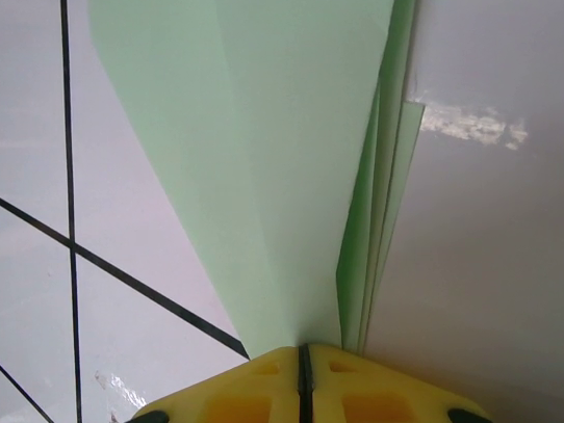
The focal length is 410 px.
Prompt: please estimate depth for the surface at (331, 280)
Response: 85 mm

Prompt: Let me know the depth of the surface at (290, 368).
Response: 77 mm

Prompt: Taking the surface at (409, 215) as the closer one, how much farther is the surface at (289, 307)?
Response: 20 mm

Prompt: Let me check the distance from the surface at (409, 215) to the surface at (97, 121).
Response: 100 mm

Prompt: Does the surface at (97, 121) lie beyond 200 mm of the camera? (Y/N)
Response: N

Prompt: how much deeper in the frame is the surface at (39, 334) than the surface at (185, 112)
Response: 82 mm

